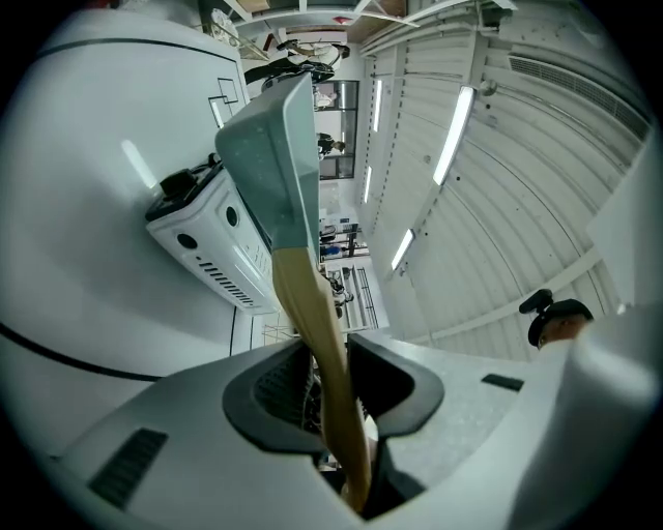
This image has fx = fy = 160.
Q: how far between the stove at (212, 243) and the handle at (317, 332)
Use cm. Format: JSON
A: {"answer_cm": 14}
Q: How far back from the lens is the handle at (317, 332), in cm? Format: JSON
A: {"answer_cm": 8}
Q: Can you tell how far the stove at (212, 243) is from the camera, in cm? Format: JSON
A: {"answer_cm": 14}
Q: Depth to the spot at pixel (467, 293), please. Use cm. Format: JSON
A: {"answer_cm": 179}
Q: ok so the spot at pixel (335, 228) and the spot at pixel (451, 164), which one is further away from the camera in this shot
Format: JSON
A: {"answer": "spot at pixel (335, 228)"}
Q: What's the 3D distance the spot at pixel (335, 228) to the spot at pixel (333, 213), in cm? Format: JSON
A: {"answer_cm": 45}
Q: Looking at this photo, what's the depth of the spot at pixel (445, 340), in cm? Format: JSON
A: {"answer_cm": 211}
